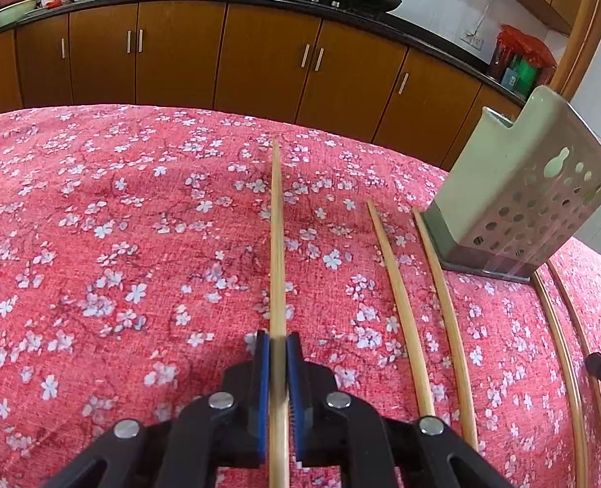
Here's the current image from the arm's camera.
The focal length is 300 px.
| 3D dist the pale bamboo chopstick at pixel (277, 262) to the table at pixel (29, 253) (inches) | 5.5 |
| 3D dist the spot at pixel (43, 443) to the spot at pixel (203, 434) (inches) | 3.1 |
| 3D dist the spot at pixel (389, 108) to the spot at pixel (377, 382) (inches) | 53.5 |
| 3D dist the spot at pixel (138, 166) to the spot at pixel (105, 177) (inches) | 1.0 |
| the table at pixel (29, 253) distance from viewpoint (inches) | 4.5 |
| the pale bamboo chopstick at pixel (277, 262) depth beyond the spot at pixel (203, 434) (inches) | 3.8 |
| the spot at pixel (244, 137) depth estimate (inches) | 9.4 |
